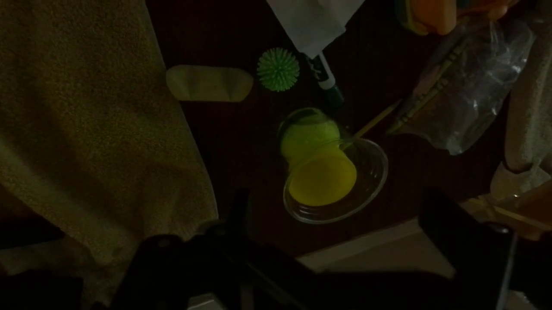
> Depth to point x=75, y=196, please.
30.9 cm
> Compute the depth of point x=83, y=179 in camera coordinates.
30.7 cm
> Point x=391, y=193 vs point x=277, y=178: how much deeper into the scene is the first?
8.6 cm
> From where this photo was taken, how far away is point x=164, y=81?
27.8 cm
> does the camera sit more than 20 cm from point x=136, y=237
Yes
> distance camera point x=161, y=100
28.6 cm
